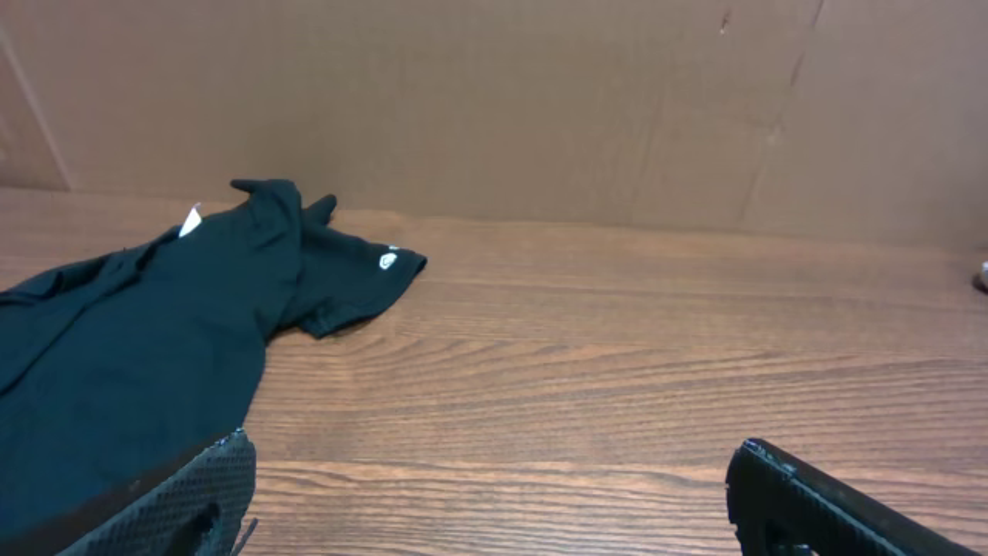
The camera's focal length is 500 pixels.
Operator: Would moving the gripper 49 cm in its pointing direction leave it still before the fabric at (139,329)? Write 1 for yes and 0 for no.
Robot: 0
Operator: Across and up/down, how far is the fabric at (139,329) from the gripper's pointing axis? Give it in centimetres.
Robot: You'd move 22.8 cm to the left and 9.7 cm down.
